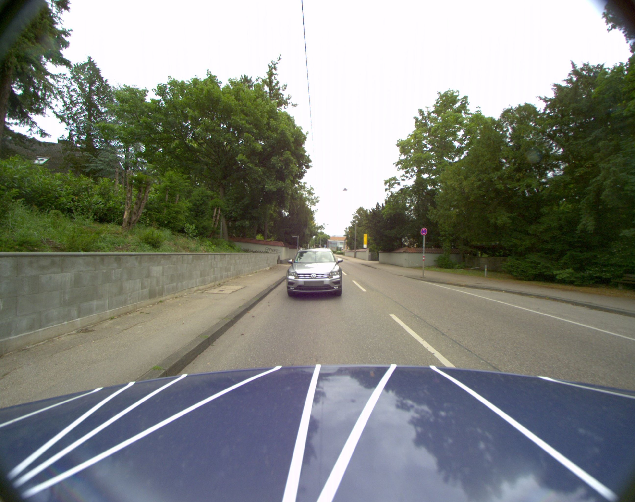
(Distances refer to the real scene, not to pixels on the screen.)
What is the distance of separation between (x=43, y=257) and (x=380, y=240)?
89.3 ft

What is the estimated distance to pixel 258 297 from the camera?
7.43 m

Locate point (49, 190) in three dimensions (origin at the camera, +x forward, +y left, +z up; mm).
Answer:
(6447, 7774, 1827)

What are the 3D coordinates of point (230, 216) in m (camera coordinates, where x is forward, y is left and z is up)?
(17.75, 7.00, 2.97)

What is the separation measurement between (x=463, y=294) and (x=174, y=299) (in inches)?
398

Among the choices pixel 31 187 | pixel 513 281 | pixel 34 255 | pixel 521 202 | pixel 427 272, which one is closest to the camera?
pixel 34 255

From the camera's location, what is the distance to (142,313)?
4955 mm

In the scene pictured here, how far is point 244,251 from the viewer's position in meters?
20.5

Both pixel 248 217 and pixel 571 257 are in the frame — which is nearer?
pixel 571 257

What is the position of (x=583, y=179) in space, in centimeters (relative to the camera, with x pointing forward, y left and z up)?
(1057, -1253, 349)

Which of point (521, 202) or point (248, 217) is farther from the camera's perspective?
point (248, 217)

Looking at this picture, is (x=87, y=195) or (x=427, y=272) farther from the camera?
(x=427, y=272)

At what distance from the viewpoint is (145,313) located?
5.00m

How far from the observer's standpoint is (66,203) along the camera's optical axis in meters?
6.56

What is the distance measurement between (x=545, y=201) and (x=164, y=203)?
725 inches

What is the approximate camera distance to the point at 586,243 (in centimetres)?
1042

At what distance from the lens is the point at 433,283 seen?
11846 mm

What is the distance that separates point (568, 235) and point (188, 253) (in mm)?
18620

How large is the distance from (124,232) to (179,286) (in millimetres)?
3524

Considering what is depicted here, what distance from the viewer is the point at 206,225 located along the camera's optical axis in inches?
472

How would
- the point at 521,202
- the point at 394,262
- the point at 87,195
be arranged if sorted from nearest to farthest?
1. the point at 87,195
2. the point at 521,202
3. the point at 394,262

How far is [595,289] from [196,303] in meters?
16.2

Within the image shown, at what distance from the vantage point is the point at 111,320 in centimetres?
421
